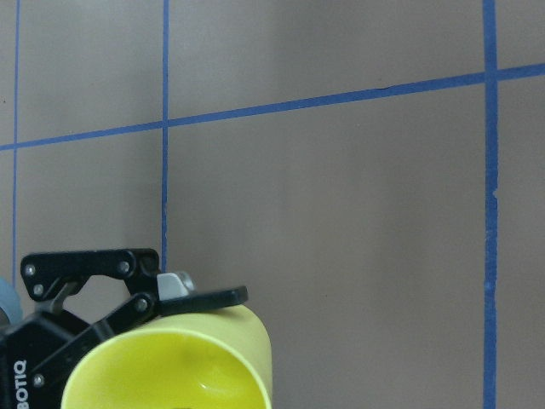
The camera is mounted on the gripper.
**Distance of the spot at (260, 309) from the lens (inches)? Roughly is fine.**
19 inches

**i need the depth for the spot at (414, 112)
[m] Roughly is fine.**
0.38 metres

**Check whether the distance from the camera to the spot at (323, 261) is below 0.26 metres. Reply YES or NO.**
NO

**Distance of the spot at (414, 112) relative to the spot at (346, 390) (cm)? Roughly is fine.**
29 centimetres

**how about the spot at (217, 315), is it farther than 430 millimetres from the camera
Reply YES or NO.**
NO

